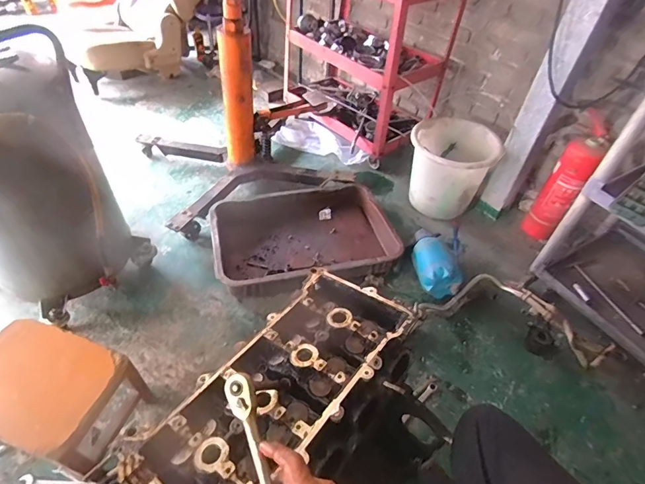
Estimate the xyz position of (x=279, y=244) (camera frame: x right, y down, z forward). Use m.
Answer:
(-0.154, 0.011, 1.386)

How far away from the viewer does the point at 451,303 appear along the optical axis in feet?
4.123

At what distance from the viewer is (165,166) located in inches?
64.89

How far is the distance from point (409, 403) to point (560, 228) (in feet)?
2.626

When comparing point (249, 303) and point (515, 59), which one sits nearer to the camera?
point (249, 303)

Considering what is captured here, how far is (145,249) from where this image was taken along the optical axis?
125.7 centimetres

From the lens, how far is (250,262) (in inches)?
50.77

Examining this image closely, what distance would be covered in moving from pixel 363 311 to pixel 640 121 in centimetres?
82.2

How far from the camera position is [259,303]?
49.19 inches

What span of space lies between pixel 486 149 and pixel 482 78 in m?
0.305

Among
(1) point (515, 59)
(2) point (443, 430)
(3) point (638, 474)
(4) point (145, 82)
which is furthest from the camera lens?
(4) point (145, 82)

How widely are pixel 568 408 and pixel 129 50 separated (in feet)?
8.247

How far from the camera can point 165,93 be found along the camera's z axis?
2.291m

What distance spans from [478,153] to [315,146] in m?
0.743

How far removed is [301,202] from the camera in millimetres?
1519

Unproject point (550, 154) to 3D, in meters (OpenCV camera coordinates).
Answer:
(0.913, -0.350, 1.552)

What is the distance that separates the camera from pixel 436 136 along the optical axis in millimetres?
1597

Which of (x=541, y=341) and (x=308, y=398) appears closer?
(x=308, y=398)

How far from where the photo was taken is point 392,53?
136.2cm

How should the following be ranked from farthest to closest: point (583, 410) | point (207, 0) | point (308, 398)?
1. point (207, 0)
2. point (583, 410)
3. point (308, 398)

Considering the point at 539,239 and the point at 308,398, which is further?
the point at 539,239

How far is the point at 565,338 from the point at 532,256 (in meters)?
0.385

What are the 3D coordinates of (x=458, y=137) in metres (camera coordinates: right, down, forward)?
(0.538, -0.415, 1.539)
